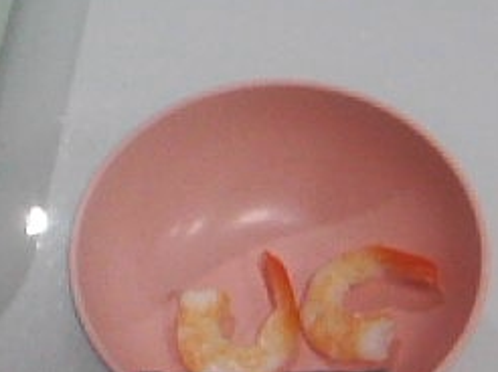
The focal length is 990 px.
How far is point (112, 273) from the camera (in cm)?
34.4
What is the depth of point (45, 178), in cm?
41.3
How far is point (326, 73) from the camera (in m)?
0.440
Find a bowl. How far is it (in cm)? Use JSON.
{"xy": [302, 172], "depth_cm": 38.1}
